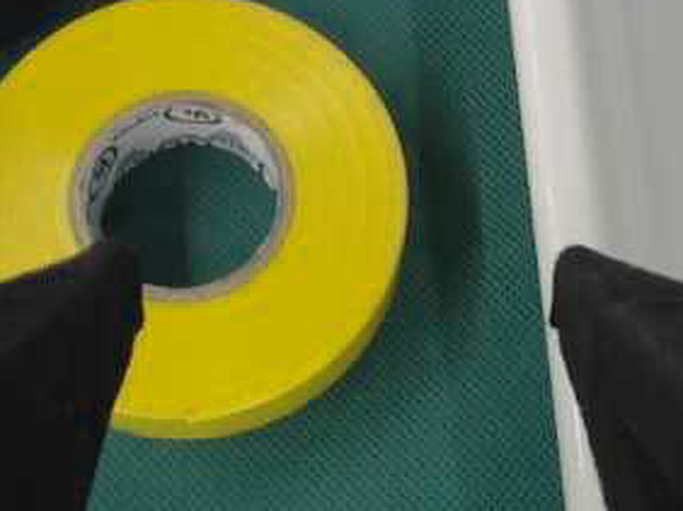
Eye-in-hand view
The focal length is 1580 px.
**Question:** Please report the distance between the lens and the yellow tape seen at (185, 209). Use cm. Roughly is fine.
**Answer:** around 28 cm

**Question:** The surface at (512, 52) is how far from the yellow tape seen at (185, 209) (cm)? Roughly is fine.
**Answer:** around 7 cm

**Question:** Work out how far the surface at (102, 429) is from the camera's viewpoint. Use cm. Roughly is fine.
**Answer:** around 15 cm

**Question:** In this picture, how far from the camera is the surface at (659, 27) (cm)? Roughly is fine.
**Answer:** around 28 cm

**Question:** Pick the nearer of the surface at (151, 90) and the surface at (15, 357).
**Answer:** the surface at (15, 357)

**Question:** How much is the distance from the surface at (267, 144) to the surface at (15, 357) (cm)? Roughly is fine.
**Answer:** around 15 cm

**Question:** Could you estimate how much farther the surface at (267, 144) is from the camera than the surface at (8, 487) (cm)? Roughly is fine.
**Answer:** around 14 cm

**Question:** Depth of the surface at (512, 52) from the viewer (cm)? Roughly is fine.
**Answer:** around 28 cm

